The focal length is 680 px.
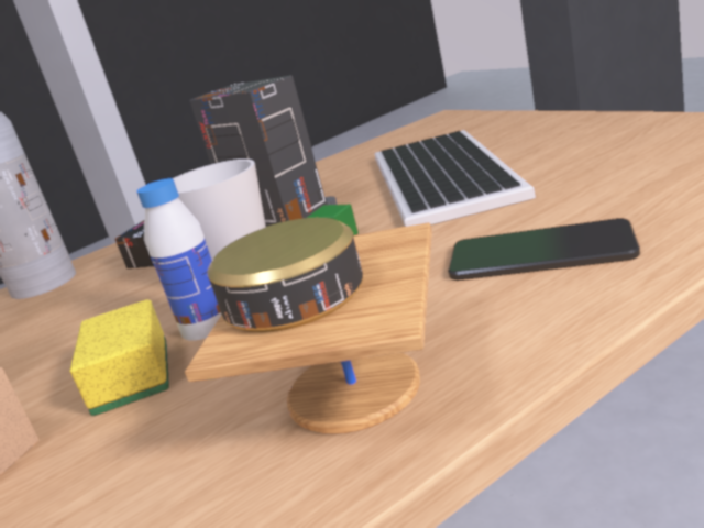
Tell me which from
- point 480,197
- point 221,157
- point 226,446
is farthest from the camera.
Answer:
point 221,157

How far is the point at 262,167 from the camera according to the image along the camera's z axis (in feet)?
2.303

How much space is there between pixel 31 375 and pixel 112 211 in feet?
4.041

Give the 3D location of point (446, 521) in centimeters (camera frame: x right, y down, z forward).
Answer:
(18.5, 50.8, 133.6)

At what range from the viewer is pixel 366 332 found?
337 millimetres

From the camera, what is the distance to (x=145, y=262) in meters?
0.763

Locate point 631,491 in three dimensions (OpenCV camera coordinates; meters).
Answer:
(0.534, 0.433, 1.294)

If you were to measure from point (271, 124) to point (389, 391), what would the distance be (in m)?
0.368

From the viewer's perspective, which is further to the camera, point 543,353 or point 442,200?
point 442,200

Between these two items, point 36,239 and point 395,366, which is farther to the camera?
point 36,239

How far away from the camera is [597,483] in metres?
1.332

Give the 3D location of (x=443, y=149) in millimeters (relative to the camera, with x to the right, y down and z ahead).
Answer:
(118, -148, 872)

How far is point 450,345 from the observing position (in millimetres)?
456

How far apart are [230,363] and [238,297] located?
3.5 centimetres

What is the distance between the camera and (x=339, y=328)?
349 millimetres

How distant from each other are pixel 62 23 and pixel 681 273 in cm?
136.7

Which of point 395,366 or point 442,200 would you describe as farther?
point 442,200

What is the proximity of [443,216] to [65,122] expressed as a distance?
1414mm

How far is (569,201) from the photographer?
2.101 feet

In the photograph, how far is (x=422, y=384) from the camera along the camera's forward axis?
422 mm

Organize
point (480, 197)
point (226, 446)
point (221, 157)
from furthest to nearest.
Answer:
point (221, 157), point (480, 197), point (226, 446)

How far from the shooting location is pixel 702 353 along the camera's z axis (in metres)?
1.625

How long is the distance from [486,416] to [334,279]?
115 mm
